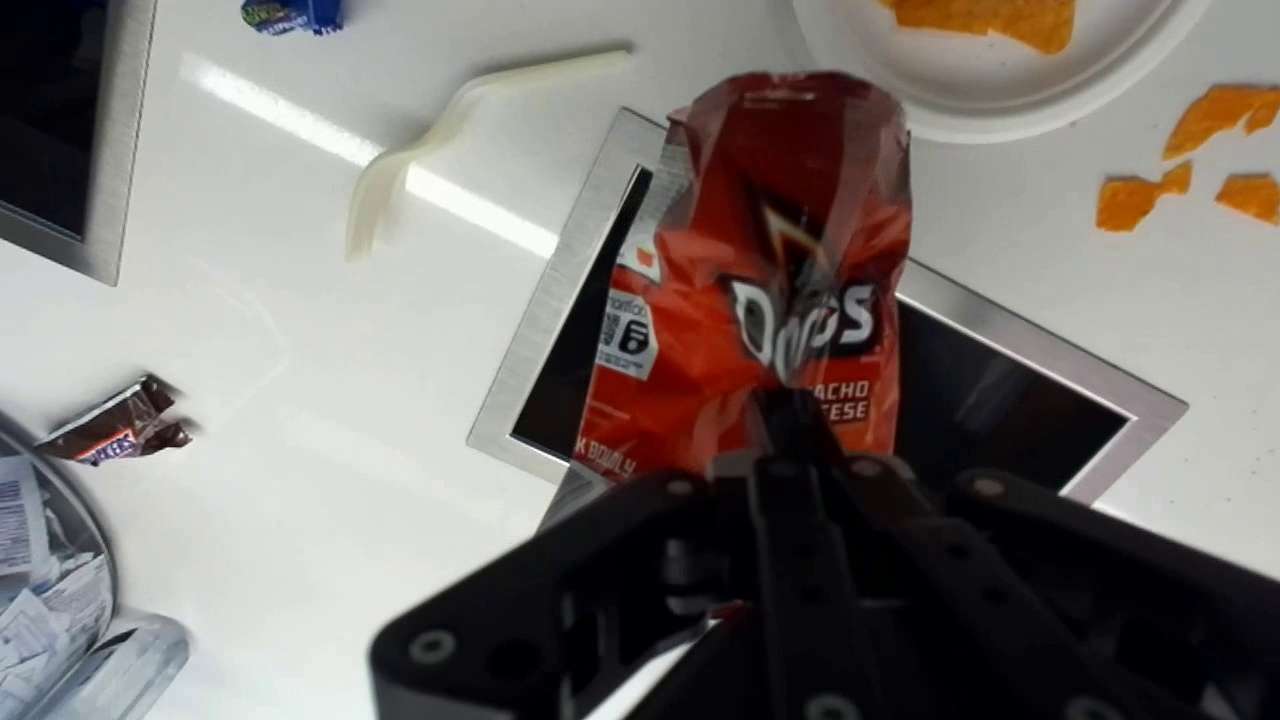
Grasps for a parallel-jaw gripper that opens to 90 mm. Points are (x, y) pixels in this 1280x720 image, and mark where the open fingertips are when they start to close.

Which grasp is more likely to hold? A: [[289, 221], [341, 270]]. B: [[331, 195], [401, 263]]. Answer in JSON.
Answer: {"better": "B", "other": "misses"}

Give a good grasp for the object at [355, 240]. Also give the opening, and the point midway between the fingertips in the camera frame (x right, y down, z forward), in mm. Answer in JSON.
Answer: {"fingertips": [[356, 112], [442, 203]], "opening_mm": 49, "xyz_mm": [-103, -85, 308]}

